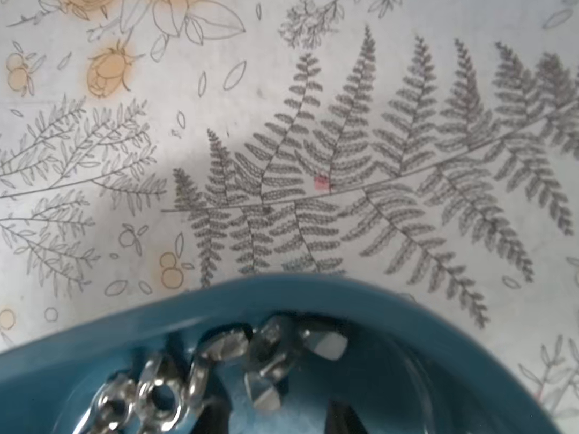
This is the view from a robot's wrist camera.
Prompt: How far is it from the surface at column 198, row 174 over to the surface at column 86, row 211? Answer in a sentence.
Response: They're about 51 mm apart.

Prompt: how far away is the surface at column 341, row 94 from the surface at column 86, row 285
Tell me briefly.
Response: Roughly 122 mm in a straight line.

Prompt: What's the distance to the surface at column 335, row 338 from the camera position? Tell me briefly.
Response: 118 mm from the camera.

